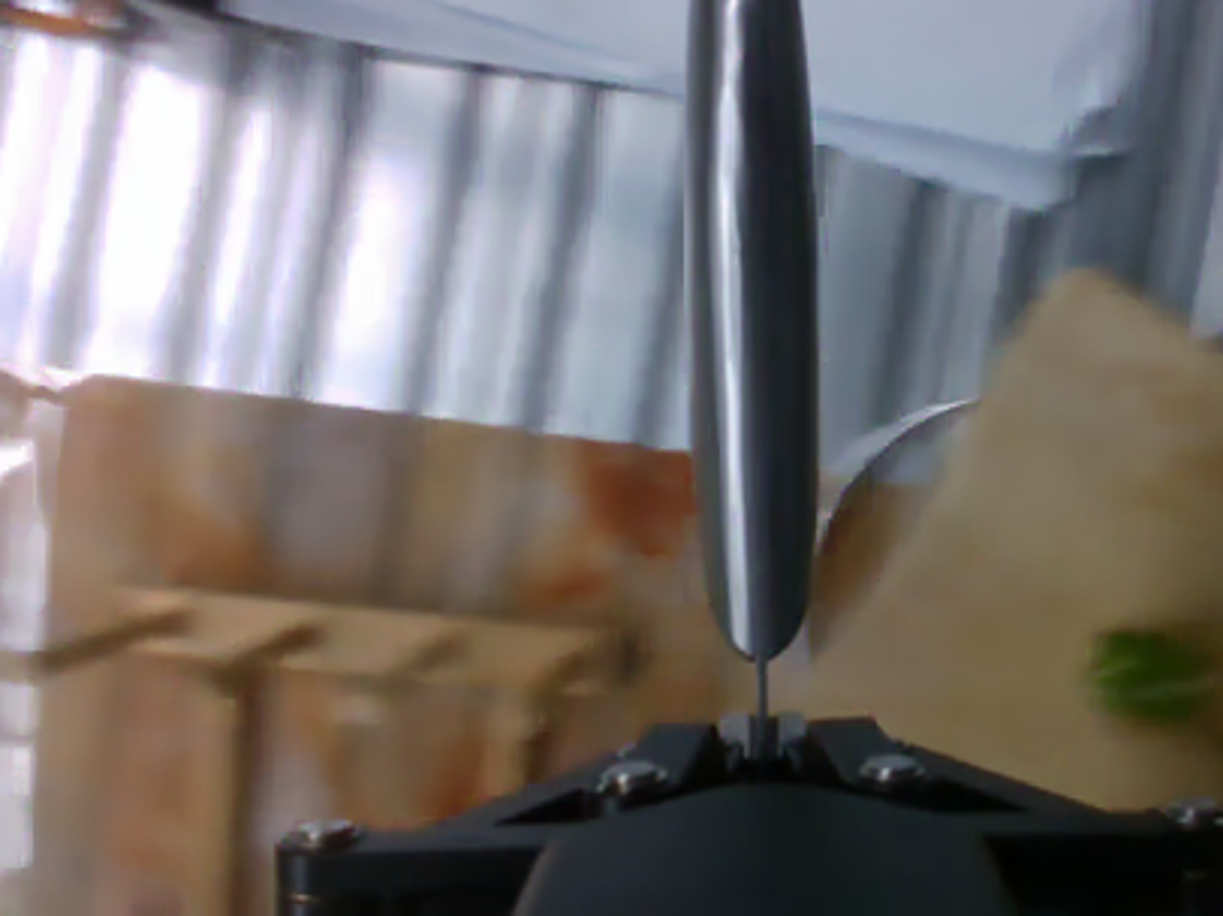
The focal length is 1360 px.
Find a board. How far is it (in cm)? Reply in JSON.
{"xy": [1158, 498], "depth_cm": 44.8}
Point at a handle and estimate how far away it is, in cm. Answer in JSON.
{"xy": [751, 128], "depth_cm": 15.2}
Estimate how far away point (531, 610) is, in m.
0.463
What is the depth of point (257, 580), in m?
0.462
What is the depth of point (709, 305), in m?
0.155
